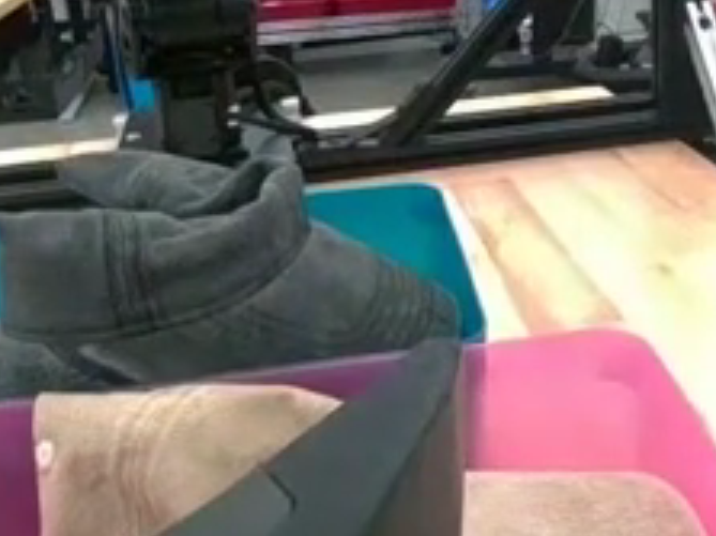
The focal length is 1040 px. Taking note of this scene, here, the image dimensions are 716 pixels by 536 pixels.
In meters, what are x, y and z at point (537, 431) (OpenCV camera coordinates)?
(0.067, 0.060, 0.382)

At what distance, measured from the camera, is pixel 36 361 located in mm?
410

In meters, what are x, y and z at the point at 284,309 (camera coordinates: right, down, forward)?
(-0.025, 0.015, 0.397)

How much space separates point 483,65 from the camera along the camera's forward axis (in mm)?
790

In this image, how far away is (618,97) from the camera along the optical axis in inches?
34.18

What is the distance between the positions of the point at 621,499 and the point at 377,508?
9.72 inches

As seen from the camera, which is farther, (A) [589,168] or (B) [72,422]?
(A) [589,168]

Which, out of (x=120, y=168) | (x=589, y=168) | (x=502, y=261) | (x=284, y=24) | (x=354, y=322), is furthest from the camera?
(x=284, y=24)

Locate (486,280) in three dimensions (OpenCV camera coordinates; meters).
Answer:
(0.076, 0.007, 0.602)

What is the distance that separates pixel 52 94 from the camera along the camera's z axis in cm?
246.0

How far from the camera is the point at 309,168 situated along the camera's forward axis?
2.575ft

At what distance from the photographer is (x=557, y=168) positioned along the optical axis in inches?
30.58

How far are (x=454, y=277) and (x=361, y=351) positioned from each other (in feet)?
0.347

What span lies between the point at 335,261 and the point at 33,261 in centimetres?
11.4

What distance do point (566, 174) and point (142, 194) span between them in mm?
382

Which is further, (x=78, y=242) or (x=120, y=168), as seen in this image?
(x=120, y=168)

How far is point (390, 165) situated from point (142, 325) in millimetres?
449

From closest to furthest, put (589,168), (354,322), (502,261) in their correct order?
(354,322) < (502,261) < (589,168)

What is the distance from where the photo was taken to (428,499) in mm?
84

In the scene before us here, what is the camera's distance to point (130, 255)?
1.229ft

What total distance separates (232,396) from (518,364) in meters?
0.101

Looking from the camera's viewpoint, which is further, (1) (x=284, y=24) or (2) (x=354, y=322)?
(1) (x=284, y=24)

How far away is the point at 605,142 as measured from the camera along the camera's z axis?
818 millimetres
